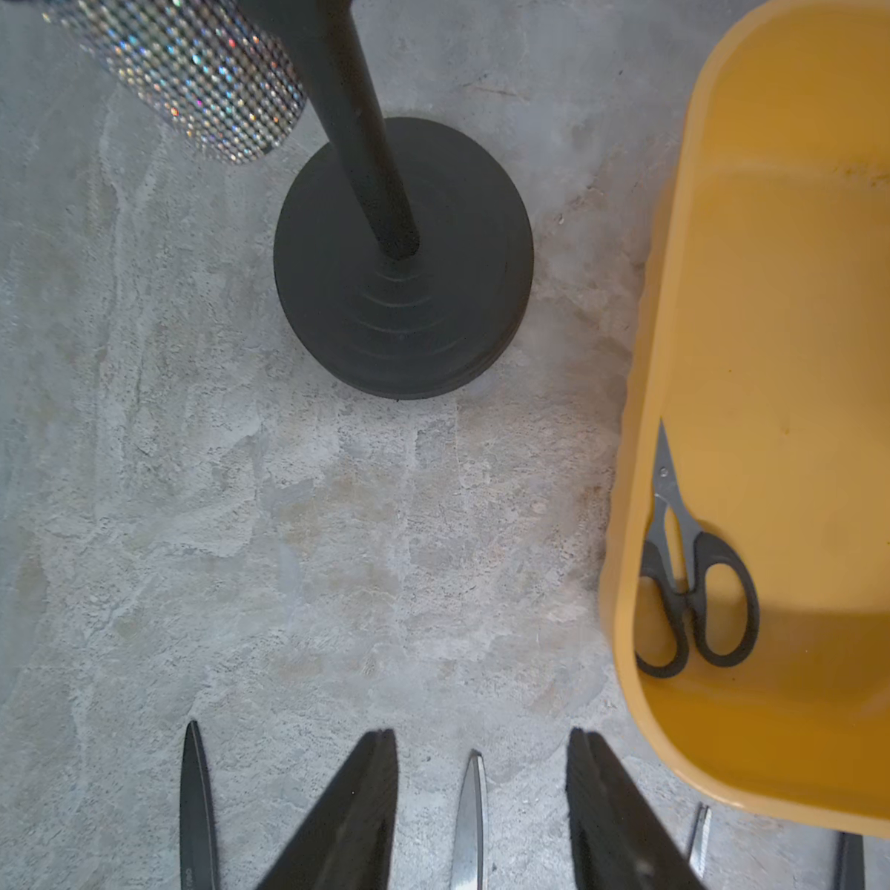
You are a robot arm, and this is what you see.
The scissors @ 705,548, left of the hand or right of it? right
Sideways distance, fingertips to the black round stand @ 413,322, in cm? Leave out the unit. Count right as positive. -3.2
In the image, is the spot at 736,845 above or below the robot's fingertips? below
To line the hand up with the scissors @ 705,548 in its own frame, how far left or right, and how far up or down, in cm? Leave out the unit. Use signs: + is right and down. (8.9, 3.9)
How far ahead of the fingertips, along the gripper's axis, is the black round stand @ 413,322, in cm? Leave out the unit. 13.9
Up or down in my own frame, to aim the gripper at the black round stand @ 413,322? up
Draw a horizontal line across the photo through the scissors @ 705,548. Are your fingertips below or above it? below
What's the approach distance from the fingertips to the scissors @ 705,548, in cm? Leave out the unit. 10.7
